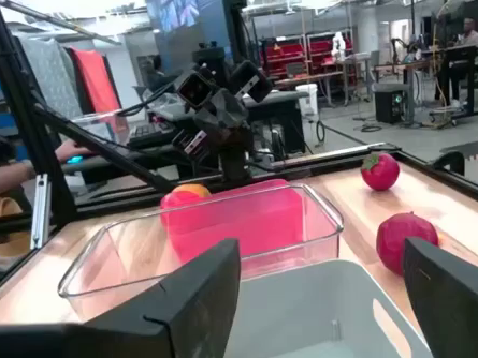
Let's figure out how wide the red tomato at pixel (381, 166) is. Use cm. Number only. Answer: 6.5
